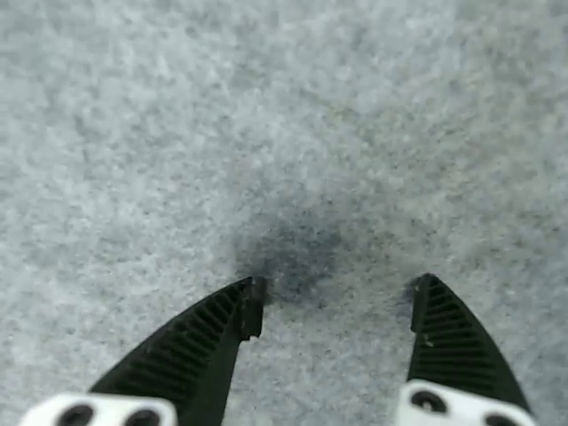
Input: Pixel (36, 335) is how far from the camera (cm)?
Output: approx. 12.6cm
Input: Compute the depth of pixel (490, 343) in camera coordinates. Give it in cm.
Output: approx. 8.8cm
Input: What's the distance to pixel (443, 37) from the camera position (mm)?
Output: approx. 90mm
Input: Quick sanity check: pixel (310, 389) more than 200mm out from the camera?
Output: nope
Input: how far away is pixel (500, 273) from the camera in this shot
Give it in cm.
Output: approx. 11.8cm
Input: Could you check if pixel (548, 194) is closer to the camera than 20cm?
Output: yep
